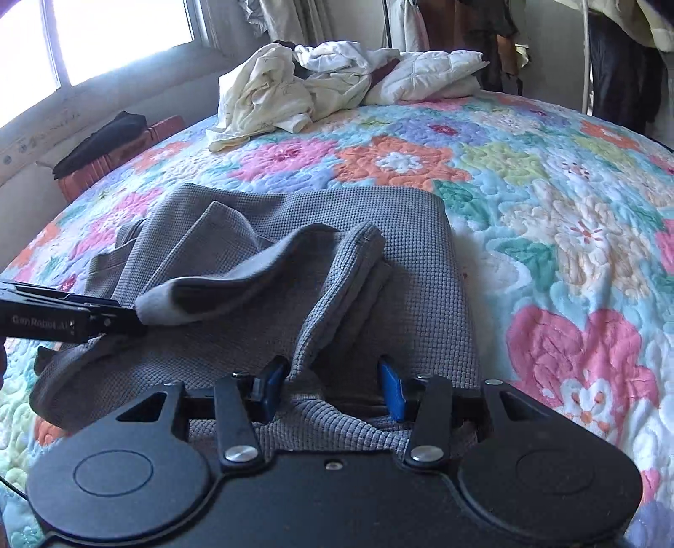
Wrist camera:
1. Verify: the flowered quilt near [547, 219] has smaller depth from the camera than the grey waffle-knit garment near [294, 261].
No.
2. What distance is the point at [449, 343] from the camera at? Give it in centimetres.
14.4 centimetres.
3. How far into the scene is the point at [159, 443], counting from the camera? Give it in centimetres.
5.5 centimetres.
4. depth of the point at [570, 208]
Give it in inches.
9.7 inches.
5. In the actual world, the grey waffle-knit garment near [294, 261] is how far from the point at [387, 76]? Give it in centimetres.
63.7 centimetres.
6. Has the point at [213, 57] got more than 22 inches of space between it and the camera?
Yes.
